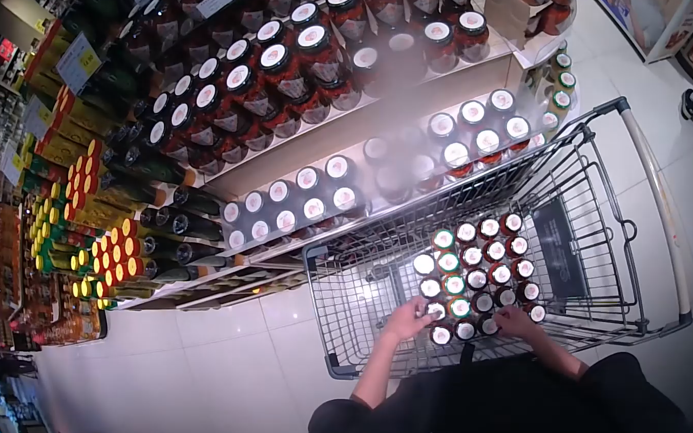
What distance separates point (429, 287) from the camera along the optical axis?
879 mm

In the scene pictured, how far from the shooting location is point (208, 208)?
82.8cm

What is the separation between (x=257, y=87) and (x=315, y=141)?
0.247 m

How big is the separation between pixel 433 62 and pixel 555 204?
0.472 metres

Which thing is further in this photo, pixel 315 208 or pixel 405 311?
pixel 315 208

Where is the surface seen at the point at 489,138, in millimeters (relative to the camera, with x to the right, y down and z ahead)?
(290, -158, 583)

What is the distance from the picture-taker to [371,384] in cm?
49.7

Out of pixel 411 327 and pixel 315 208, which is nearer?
pixel 411 327

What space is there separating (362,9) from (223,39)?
1.051ft

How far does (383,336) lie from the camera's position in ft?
1.864

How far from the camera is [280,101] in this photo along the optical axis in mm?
596

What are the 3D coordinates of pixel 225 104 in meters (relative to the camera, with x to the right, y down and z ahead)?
(-0.234, -0.204, 0.538)

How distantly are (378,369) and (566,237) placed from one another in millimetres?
546

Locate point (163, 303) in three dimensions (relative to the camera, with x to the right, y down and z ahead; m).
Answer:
(-0.943, 0.452, 1.371)

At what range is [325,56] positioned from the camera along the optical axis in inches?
18.87

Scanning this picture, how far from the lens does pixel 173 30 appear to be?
51.1 centimetres

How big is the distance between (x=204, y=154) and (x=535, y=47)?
79.6cm

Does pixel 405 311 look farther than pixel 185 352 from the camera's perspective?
No

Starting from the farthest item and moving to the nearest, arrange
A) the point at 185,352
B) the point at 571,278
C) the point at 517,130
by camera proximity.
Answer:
the point at 185,352 → the point at 571,278 → the point at 517,130

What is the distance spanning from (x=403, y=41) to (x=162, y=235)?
2.690ft

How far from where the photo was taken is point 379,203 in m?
0.755

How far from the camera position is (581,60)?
1.333 m

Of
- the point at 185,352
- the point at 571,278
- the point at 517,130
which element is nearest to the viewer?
the point at 517,130
